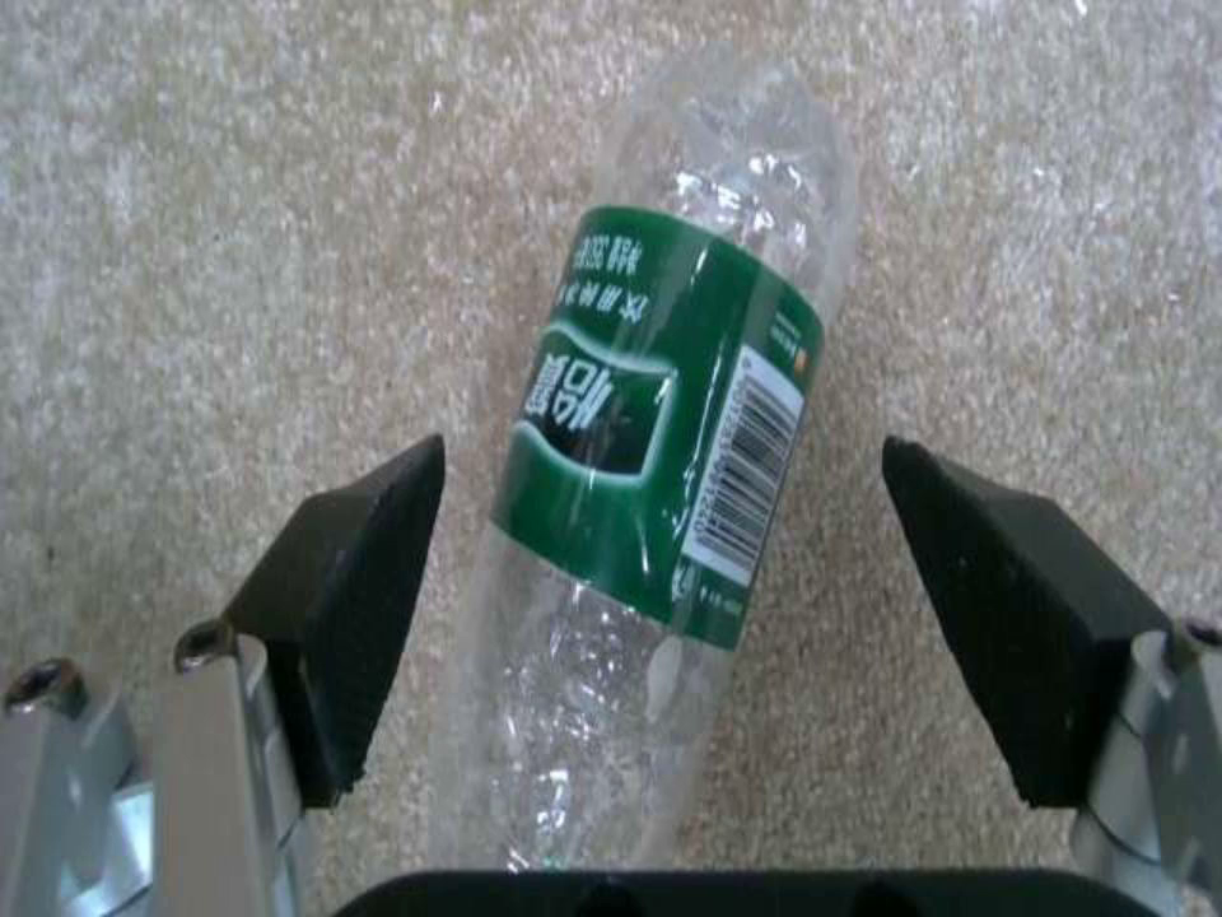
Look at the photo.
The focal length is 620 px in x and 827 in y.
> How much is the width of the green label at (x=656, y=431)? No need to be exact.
5 cm
